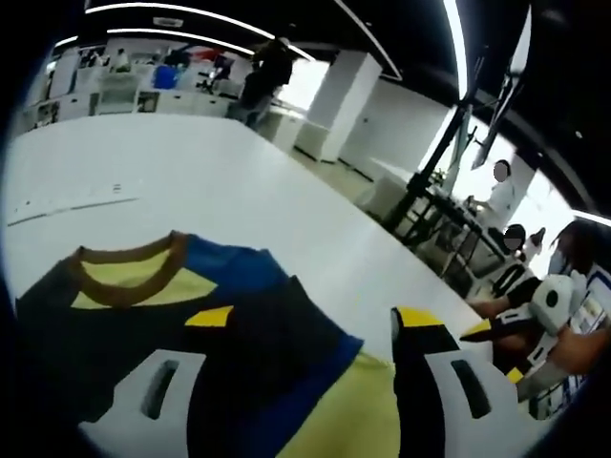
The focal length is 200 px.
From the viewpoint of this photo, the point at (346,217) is 415 mm away.
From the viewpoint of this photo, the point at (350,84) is 3197 mm away.
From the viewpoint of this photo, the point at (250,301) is 163 mm away.
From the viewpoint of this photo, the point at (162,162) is 281 mm away.
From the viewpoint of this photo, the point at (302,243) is 278 mm away.
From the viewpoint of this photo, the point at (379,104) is 3961 mm away.
